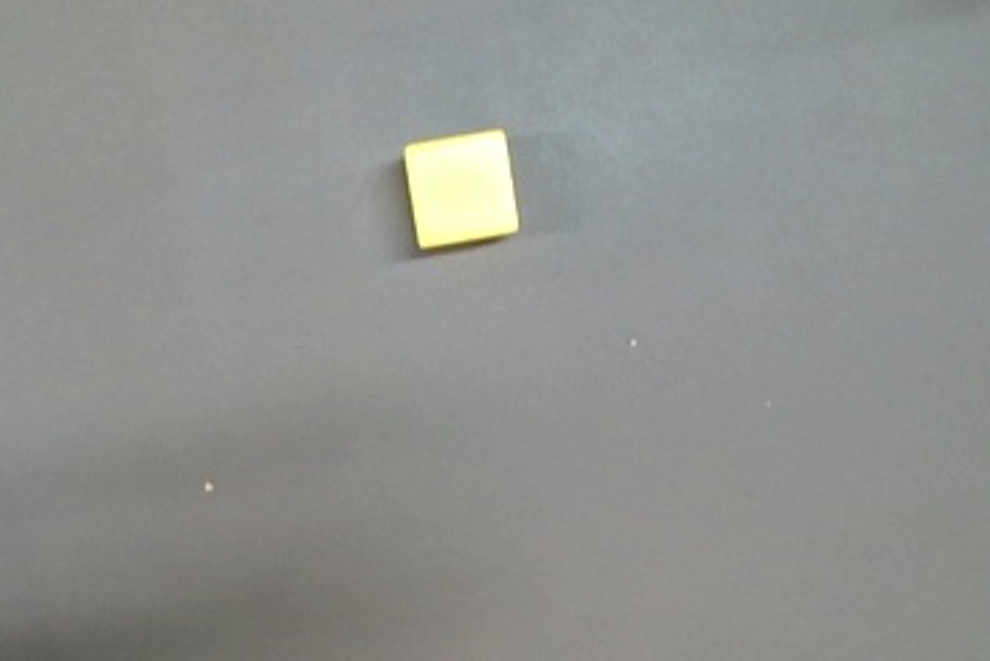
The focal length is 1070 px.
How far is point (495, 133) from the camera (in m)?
0.51
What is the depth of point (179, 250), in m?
0.56
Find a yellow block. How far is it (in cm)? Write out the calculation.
Location: (462, 176)
Edge pixels: (453, 138), (471, 241)
Apparent span = √((471 − 453)² + (241 − 138)²) = 105 px
Physical span ≈ 5.0 cm
Depth = focal length × physical span / apparent span = 1070 × 5.0 / 105 = 51.0 cm
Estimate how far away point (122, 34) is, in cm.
54.1
